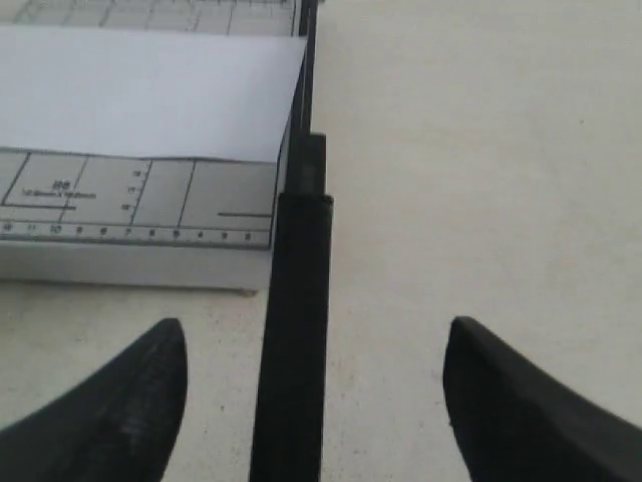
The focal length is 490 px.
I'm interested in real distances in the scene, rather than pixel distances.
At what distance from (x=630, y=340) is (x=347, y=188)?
0.15 metres

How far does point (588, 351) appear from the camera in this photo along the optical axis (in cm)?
22.3

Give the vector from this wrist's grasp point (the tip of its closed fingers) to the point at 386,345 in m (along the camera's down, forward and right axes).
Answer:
(0.025, 0.101, 0.031)

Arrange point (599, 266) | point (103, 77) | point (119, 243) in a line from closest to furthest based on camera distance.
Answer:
point (119, 243) → point (599, 266) → point (103, 77)

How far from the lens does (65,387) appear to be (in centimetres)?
20.7

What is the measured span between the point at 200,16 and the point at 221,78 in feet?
0.22

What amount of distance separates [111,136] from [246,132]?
0.07 meters

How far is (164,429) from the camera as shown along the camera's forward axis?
10.3cm

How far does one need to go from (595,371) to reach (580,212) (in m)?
0.09

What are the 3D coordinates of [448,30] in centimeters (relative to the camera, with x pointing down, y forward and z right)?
(-14.5, 38.2, 9.9)

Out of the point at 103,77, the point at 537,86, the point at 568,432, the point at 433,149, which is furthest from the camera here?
the point at 537,86

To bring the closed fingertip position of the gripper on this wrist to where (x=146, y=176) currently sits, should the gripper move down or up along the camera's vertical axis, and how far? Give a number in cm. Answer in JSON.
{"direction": "up", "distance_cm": 5.2}

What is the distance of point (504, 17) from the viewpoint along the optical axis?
39.5 centimetres

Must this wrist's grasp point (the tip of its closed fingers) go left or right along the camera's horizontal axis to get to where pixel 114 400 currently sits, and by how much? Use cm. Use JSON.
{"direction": "left", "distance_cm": 3.2}

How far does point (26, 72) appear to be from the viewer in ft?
0.90

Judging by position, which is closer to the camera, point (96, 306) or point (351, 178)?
point (96, 306)

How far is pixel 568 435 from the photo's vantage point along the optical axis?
0.232ft

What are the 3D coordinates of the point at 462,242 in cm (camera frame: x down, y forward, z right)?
(1.2, 25.8, 7.5)

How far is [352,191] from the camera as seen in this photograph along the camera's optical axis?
278mm

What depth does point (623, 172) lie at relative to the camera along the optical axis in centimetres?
29.3

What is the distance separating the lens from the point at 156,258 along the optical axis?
21.3 centimetres

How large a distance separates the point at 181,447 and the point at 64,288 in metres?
0.10

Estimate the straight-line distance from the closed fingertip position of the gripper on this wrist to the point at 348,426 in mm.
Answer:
96

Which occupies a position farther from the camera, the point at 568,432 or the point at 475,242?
the point at 475,242

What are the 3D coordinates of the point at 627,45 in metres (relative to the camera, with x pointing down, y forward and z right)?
(-0.131, 0.375, 0.232)

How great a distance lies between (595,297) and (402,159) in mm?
124

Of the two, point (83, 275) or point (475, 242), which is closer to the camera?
point (83, 275)
